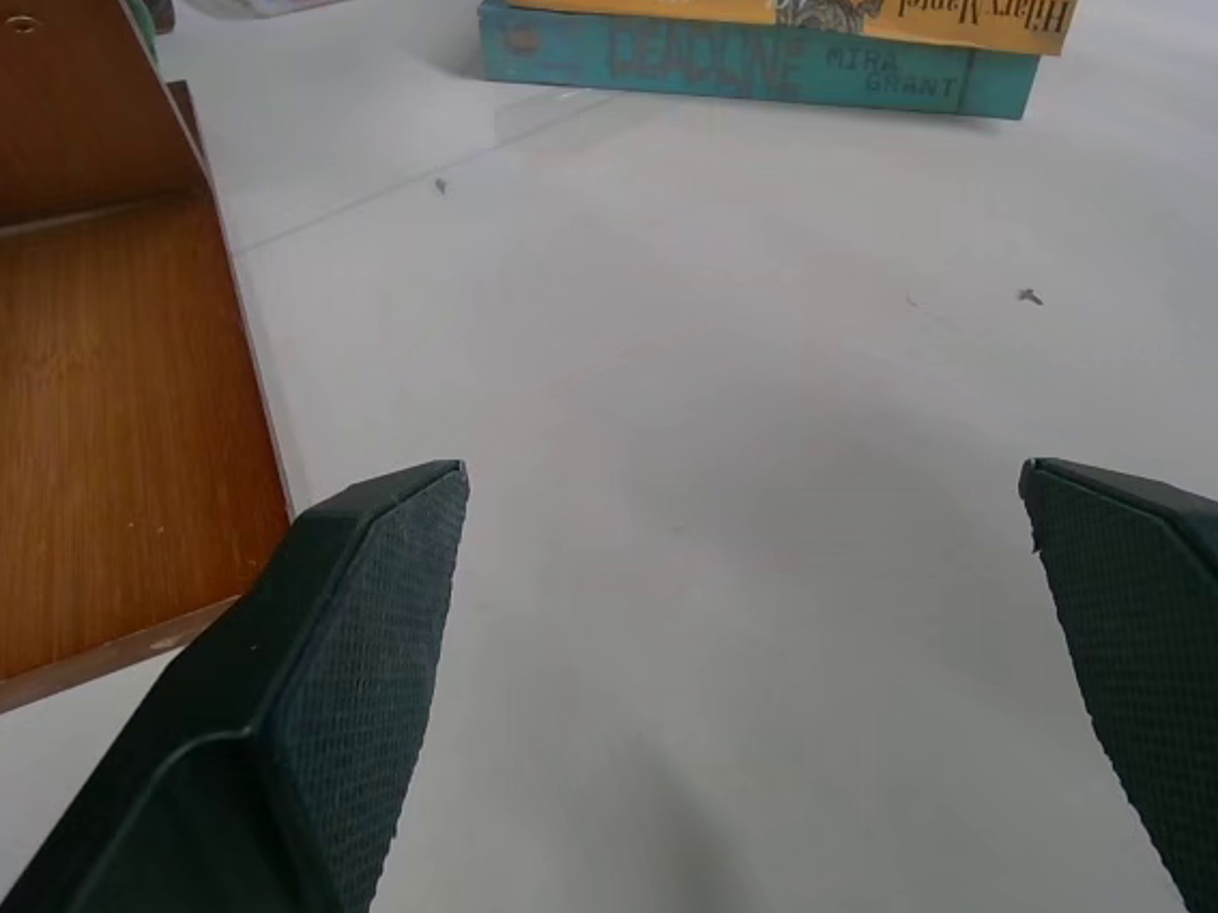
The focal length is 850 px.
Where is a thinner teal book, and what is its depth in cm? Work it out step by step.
Position in the image: (752, 63)
Opposite edges: (481, 31), (1026, 103)
Size in the image = sqrt((1026 - 481)^2 + (103 - 31)^2) = 550 px
True size ≈ 23.3 cm
Depth = focal length * true size / size in the image = 850 * 23.3 / 550 = 36.0 cm
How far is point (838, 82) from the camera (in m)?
0.354
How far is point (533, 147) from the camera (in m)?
0.334
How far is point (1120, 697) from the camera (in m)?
0.080
